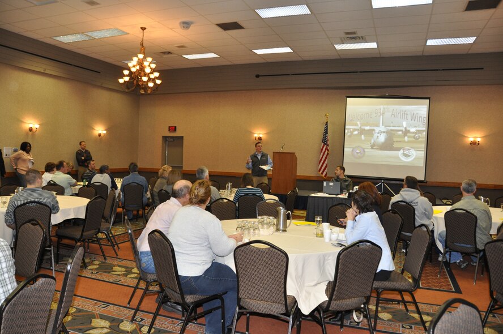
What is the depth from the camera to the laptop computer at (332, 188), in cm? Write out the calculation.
Opposite edges: (322, 188), (340, 188)
Actual size across the view ≈ 36.4 cm
Size in pixels = 340 − 322 = 18 px
Focal length ≈ 400 px
Depth = focal length × actual size ÷ size in pixels = 400 × 36.4 ÷ 18 = 808.9 cm
